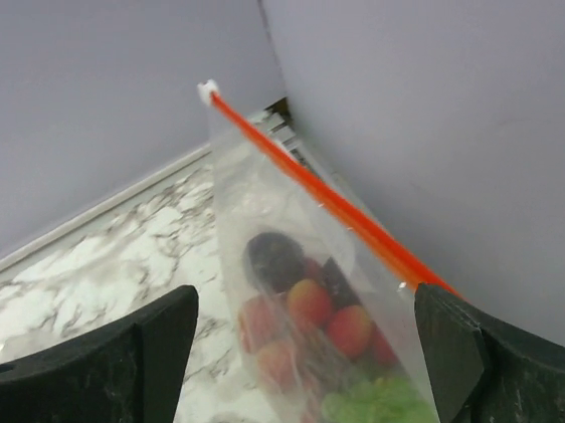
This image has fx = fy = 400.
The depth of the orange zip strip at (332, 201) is 19.5 centimetres.
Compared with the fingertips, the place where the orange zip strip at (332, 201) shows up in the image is higher.
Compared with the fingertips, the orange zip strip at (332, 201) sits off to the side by 1.2 centimetres to the right.
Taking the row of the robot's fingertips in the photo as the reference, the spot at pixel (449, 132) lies above it.
